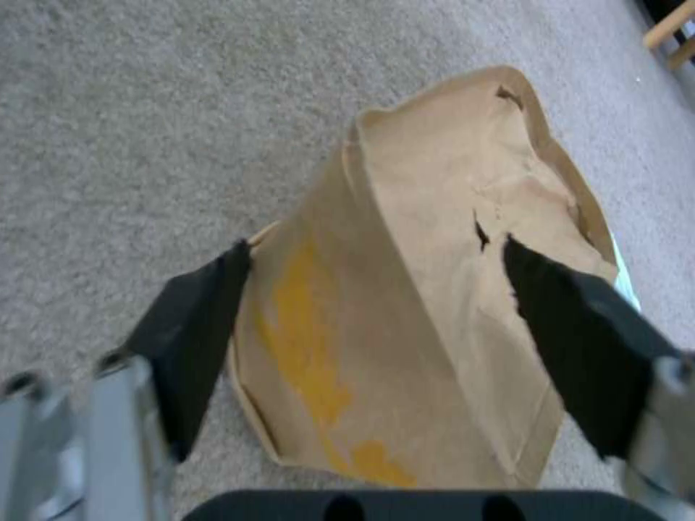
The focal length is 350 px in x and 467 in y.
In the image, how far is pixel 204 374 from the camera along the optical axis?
0.301 ft

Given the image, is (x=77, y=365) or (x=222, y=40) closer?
(x=77, y=365)

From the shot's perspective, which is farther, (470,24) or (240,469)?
(470,24)

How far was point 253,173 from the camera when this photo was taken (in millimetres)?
161

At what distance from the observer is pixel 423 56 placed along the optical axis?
0.873 feet

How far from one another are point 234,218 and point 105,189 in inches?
1.82

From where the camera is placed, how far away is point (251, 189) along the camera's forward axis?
158 mm

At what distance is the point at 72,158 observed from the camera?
12.5 cm

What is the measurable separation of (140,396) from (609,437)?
0.10 meters

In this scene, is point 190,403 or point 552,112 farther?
point 552,112

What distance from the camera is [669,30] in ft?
2.86

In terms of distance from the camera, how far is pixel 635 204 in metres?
0.41

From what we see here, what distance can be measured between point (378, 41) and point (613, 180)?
32.3cm

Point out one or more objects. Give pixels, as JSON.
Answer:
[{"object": "bag", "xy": [405, 304]}]

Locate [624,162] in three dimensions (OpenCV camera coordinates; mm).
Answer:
(346, -90, 441)

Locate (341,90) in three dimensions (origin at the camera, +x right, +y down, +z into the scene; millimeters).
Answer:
(-4, -74, 208)

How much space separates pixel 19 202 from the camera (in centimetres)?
11.3
